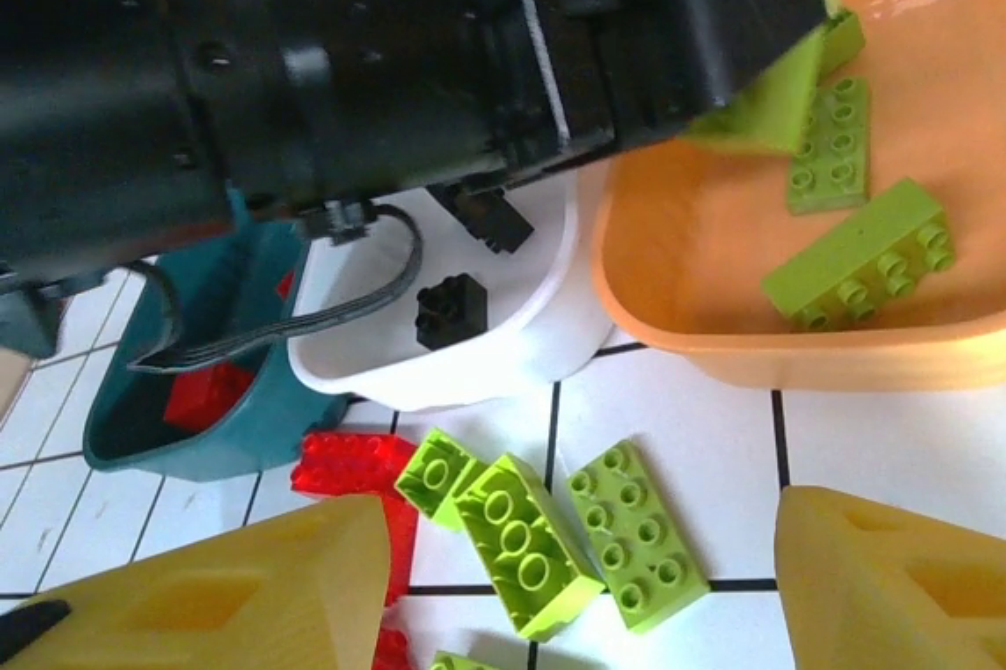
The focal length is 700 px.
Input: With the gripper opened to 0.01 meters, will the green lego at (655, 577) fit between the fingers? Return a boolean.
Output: False
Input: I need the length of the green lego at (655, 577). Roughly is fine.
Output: About 0.06 meters.
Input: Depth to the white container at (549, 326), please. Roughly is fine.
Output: About 0.28 meters.
